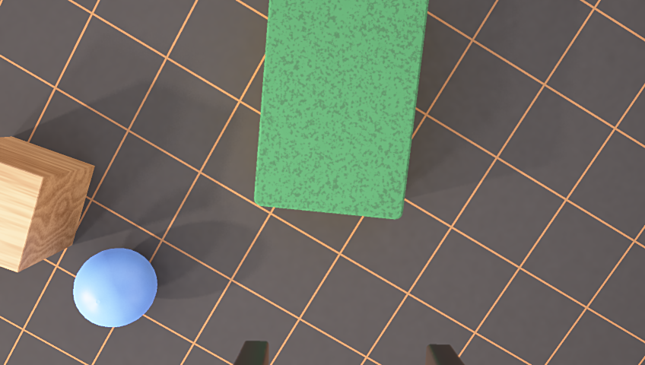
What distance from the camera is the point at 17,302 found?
27.5 cm

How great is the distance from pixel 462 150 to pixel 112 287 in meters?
0.188

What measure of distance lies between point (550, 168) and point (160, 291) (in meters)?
0.222

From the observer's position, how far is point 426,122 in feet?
0.835

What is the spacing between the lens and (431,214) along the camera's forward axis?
0.261 m

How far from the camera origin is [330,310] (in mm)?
271

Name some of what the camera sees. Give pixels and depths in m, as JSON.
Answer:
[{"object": "ball", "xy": [115, 287], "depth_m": 0.232}, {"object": "block", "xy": [38, 201], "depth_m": 0.219}, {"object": "sponge", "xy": [339, 105], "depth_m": 0.214}]

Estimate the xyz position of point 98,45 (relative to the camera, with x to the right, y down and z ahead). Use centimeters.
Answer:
(-11.7, -7.2, 25.3)

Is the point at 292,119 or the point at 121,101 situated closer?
the point at 292,119

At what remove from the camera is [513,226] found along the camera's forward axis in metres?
0.261

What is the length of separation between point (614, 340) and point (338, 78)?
21.2 cm

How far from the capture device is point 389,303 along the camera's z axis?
26.9 centimetres

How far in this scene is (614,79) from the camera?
249mm

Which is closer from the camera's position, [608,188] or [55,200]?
[55,200]

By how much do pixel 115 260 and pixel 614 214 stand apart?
260 millimetres

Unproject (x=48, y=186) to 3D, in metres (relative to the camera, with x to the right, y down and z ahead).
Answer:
(-0.126, 0.002, 0.223)

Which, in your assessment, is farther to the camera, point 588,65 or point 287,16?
point 588,65

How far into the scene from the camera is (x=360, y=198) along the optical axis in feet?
0.723
